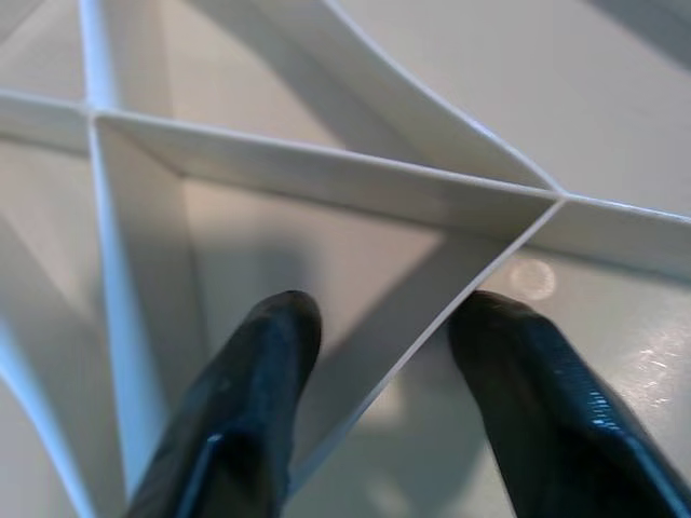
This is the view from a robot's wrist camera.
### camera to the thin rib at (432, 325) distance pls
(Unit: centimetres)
8.6

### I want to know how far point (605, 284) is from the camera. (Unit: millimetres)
104

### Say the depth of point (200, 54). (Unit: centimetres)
13.1

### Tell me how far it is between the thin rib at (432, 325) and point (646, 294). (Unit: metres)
0.055

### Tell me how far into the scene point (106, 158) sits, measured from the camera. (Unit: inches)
4.2

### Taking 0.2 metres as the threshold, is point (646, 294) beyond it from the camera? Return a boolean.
false

